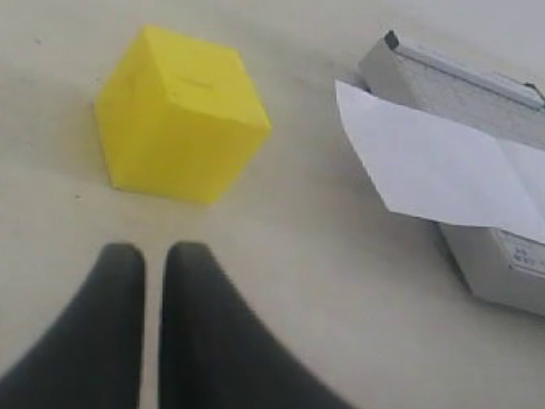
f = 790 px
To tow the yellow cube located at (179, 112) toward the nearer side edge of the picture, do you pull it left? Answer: yes
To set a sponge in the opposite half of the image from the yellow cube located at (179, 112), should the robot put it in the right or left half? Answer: right
